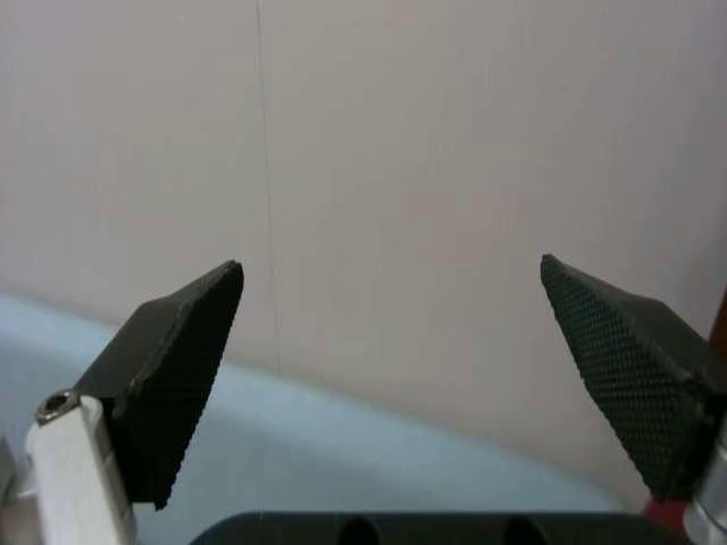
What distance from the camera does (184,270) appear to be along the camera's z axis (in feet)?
2.326

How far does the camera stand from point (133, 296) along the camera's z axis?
77.4 cm
